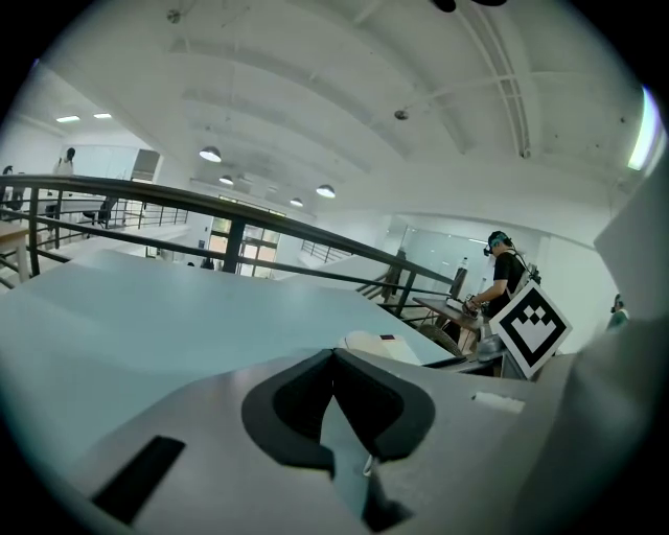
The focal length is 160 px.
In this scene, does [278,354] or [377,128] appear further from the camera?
[377,128]

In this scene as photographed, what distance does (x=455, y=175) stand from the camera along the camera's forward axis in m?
2.40

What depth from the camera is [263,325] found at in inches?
14.20

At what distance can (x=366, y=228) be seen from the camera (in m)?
4.67

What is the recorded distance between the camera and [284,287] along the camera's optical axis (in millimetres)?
647

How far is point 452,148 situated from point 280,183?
5.82 meters

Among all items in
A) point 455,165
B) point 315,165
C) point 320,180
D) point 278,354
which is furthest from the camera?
point 320,180

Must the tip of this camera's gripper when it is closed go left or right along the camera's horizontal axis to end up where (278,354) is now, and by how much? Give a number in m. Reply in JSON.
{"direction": "left", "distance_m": 0.120}

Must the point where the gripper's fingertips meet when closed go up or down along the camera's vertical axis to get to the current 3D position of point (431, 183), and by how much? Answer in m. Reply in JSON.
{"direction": "up", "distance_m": 1.861}

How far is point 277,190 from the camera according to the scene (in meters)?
5.91

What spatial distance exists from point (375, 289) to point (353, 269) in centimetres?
76.0

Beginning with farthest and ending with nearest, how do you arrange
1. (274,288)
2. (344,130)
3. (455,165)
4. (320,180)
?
(320,180), (344,130), (455,165), (274,288)

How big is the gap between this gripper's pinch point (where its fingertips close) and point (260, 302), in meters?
0.43

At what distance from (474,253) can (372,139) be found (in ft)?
12.92

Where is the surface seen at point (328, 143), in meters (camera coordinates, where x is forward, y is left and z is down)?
(3.611, 0.157, -3.331)

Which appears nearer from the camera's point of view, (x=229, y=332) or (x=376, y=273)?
(x=229, y=332)

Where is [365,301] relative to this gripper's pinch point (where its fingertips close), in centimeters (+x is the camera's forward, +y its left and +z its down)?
(66.6, -14.6, 11.9)

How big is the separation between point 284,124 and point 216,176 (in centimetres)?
374.9

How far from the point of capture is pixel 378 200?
13.382 feet

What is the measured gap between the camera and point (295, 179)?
577.2 cm

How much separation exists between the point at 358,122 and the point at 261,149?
328.1 cm

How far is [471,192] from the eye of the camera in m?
2.16

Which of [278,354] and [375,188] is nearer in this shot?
[278,354]

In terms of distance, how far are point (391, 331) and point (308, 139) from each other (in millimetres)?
4766

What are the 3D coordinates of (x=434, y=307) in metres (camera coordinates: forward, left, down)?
(1.203, -0.854, 0.348)

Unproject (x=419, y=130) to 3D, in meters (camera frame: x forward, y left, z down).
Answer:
(2.330, -1.697, -2.746)

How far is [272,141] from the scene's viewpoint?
378.1cm
